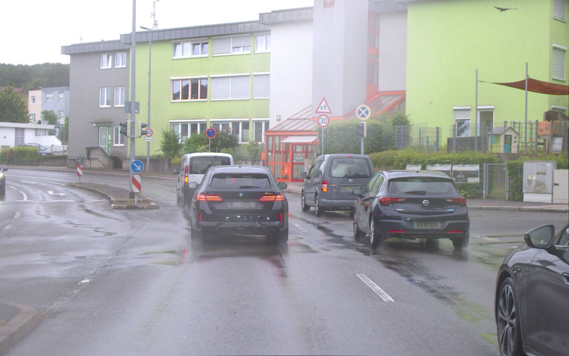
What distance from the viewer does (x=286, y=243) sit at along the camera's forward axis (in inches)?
757

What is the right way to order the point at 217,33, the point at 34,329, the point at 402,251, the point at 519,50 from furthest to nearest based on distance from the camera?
the point at 217,33
the point at 519,50
the point at 402,251
the point at 34,329

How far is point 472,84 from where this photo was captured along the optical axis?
5640cm

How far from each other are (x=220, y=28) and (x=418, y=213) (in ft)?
190

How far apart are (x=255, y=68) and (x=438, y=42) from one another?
60.9 ft

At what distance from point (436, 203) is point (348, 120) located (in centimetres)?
3281

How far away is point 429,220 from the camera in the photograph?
58.0 ft

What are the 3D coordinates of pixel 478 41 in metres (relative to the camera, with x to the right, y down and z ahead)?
(10.83, -7.28, 56.15)

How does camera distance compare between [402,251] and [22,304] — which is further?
[402,251]

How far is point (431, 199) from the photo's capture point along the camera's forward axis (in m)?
17.7

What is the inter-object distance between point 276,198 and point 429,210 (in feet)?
9.40

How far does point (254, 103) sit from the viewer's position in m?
72.7

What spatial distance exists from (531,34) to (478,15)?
337 centimetres

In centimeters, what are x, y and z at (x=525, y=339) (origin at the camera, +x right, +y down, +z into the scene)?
(175, 118, 731)

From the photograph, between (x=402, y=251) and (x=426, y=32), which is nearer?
(x=402, y=251)

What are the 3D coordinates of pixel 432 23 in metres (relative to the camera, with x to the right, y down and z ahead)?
(8.58, -8.57, 57.97)

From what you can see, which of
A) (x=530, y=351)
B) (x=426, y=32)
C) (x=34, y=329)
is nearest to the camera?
(x=530, y=351)

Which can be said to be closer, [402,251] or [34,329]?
[34,329]

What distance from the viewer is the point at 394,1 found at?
61.9 metres

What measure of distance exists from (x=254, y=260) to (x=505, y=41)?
1652 inches

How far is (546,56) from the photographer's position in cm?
5381

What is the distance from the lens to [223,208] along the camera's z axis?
18.6 m

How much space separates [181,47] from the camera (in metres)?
77.1
